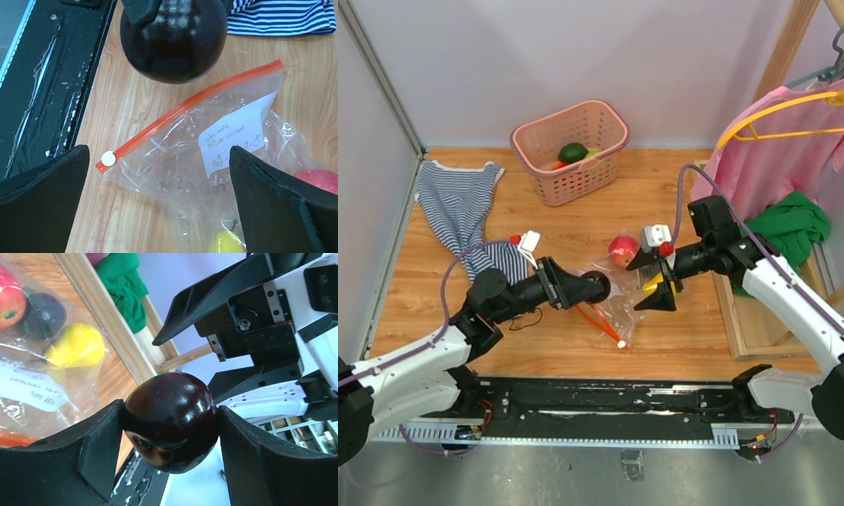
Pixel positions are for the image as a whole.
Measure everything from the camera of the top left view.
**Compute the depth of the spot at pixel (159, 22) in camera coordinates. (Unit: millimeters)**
127 millimeters

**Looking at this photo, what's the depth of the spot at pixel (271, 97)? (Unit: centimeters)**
30.0 centimeters

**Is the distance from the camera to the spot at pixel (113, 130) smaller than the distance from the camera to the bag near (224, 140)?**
no

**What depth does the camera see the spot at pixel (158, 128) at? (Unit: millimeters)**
289 millimeters

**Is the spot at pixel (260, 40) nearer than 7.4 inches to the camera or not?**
no

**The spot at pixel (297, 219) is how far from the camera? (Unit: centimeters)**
7.3 centimeters

